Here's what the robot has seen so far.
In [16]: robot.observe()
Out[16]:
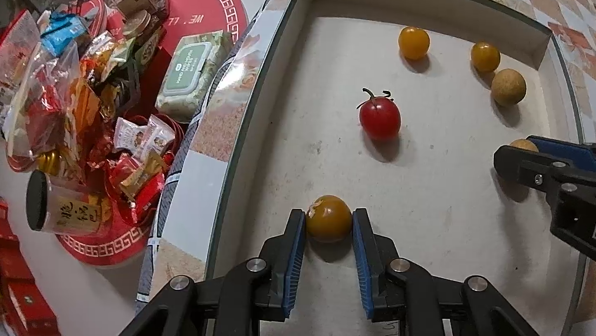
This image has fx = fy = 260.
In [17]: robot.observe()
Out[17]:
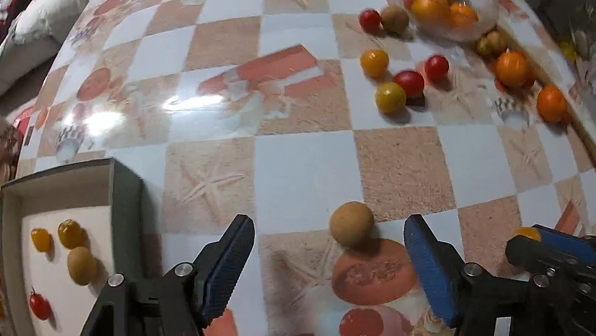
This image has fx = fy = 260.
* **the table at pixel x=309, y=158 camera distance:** 16.1cm
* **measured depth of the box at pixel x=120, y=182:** 11.4cm
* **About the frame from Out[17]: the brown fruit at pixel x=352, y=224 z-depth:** 13.2cm
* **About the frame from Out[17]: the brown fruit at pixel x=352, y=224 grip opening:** 2.5cm
